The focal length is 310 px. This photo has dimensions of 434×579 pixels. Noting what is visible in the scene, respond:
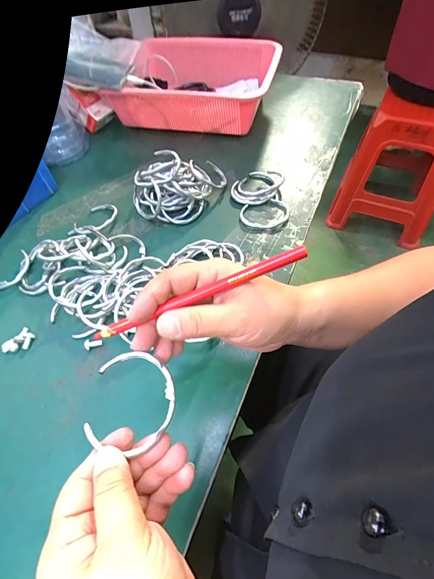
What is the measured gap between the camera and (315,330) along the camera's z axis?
0.240 meters

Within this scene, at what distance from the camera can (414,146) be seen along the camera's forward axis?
1.043 m

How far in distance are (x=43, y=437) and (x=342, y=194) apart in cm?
133.7

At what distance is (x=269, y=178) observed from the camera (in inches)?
18.22

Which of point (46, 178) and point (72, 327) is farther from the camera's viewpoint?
point (46, 178)

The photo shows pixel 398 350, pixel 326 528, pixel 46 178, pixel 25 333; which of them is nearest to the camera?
pixel 326 528

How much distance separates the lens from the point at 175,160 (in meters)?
0.420

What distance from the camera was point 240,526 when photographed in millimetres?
294

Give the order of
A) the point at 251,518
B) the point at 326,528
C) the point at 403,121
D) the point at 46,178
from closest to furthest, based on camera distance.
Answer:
the point at 326,528 → the point at 251,518 → the point at 46,178 → the point at 403,121

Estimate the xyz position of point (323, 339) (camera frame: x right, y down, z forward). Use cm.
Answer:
(8.8, 4.2, 25.8)

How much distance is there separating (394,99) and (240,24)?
1.916 ft

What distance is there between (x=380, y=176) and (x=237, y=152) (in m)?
1.331

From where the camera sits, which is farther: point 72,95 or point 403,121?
point 403,121

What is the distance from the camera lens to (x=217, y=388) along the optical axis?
305mm

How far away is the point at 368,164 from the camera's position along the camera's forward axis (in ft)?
3.872

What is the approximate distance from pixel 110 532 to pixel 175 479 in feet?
0.164

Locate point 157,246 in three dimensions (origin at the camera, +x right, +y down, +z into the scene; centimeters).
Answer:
(-8.0, -5.7, 41.7)

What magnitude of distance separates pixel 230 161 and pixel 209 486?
0.448 metres

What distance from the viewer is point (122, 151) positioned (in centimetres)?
54.8

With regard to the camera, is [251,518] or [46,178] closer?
[251,518]

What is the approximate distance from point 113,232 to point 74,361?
0.188 m

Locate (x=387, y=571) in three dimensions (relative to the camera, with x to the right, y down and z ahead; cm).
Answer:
(6.0, 10.0, 11.0)

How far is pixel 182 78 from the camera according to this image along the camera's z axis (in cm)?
62.9
